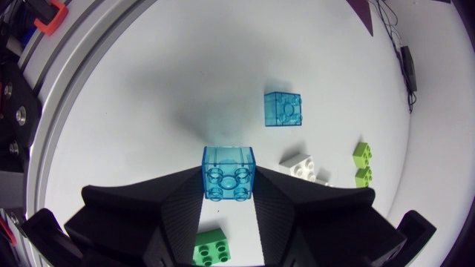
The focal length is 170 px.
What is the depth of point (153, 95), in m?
0.126
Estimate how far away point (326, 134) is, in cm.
19.2
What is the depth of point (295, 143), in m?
0.173
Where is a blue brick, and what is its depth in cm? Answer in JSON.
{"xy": [228, 170], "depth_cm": 9.2}
